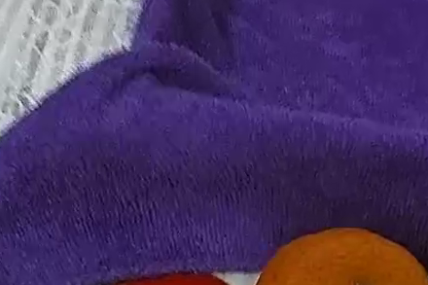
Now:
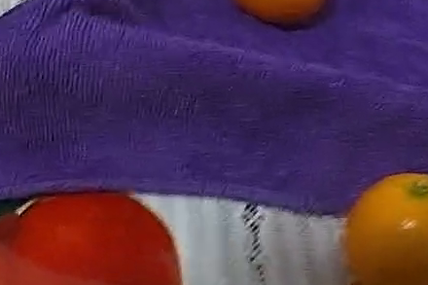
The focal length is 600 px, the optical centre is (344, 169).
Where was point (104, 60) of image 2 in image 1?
[178, 138]
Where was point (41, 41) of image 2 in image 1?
[105, 118]
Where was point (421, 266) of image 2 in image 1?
out of view
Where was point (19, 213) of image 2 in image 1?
out of view
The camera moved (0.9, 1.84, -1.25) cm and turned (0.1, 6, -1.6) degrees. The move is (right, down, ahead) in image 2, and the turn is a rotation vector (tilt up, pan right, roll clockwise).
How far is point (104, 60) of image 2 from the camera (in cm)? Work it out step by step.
Match in image 1: (178, 138)
Lens distortion: too large to triangulate
Depth by eye ≈ 13.6 cm
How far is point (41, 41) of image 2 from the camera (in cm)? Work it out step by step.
Match in image 1: (105, 118)
Lens distortion: too large to triangulate
Depth by eye ≈ 13.0 cm
